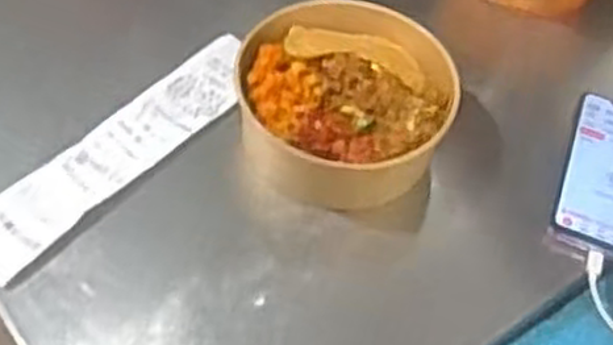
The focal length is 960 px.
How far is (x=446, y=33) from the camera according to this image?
94.0 cm

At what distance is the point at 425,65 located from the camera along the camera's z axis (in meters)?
0.711

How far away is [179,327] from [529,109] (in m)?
0.445

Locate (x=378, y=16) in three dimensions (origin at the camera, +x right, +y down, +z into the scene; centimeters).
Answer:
(5.6, -12.2, 74.0)

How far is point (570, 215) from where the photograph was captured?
0.694 metres

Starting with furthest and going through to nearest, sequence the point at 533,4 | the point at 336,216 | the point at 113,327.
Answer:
the point at 533,4 → the point at 336,216 → the point at 113,327

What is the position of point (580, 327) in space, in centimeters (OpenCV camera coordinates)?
(19.8, 11.1, 69.0)

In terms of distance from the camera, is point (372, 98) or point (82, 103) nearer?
point (372, 98)

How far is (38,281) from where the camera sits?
0.631m

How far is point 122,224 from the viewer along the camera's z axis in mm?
664

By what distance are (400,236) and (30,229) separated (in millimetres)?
258

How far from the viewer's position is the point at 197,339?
61.8 centimetres

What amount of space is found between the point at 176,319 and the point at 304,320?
0.082 metres

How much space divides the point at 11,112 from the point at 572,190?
42.8 cm

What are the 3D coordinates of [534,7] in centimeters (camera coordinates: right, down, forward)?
(20.7, -15.0, 85.2)

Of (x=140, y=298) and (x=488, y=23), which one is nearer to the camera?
(x=140, y=298)

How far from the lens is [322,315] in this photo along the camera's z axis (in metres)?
0.632

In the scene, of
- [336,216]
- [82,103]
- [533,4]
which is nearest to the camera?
[336,216]

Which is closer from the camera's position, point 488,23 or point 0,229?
point 0,229

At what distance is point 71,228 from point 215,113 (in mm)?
143

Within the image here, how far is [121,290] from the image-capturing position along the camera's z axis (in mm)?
636

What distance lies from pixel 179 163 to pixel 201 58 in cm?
10.8

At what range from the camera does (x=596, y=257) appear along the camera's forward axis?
0.673 meters
